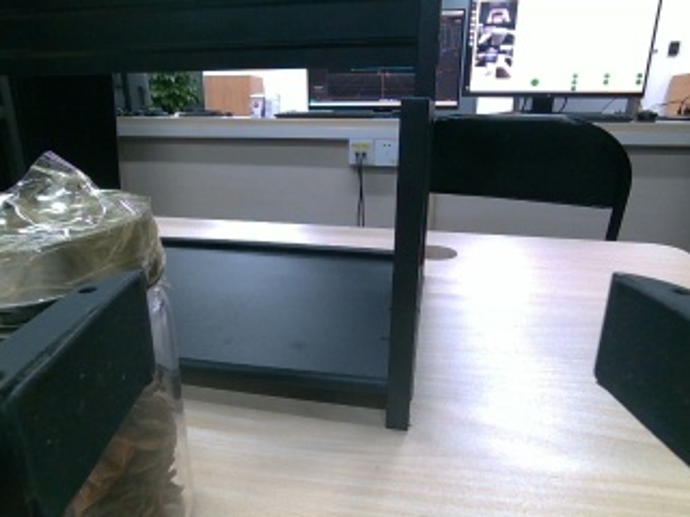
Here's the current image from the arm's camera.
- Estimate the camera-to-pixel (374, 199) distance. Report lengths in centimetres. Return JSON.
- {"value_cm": 170.8}
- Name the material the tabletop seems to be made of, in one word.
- Wood
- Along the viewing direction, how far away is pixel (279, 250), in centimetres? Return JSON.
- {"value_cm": 49.0}
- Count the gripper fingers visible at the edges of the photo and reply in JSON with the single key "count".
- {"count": 2}
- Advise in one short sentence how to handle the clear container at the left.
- Grip it gently around its sides and keep it upright so the contents don't spill.
